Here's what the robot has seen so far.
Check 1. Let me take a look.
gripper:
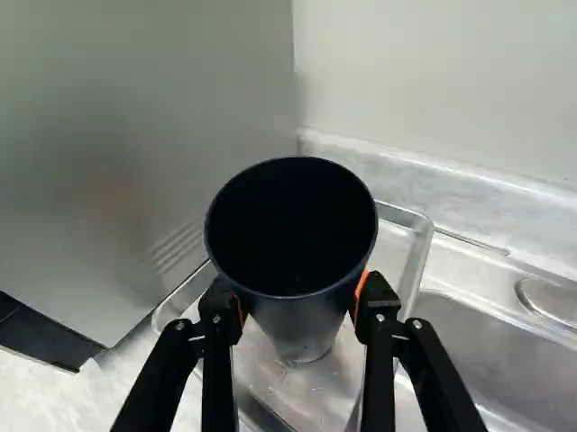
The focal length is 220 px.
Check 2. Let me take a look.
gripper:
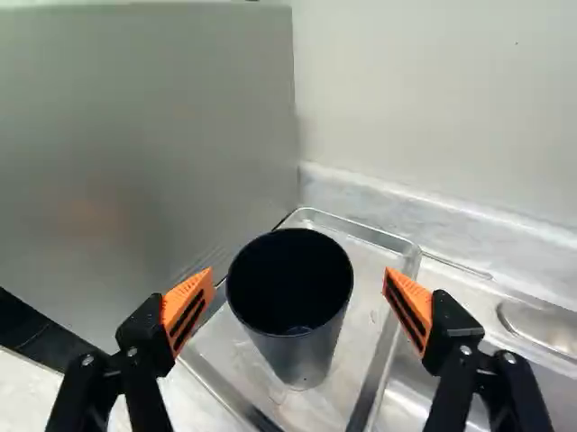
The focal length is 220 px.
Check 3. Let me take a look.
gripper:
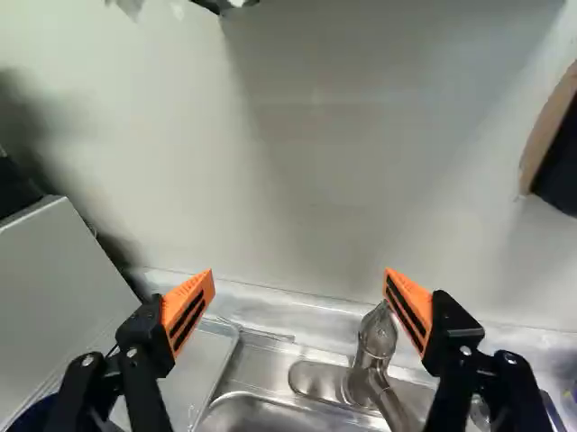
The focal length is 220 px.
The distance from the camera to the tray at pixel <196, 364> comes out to 16.6 in.
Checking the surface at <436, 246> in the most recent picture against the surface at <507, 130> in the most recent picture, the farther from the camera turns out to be the surface at <436, 246> in the most recent picture.
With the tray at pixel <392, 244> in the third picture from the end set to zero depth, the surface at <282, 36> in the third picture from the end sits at -2.9 in.
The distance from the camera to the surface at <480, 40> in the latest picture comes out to 7.2 in.
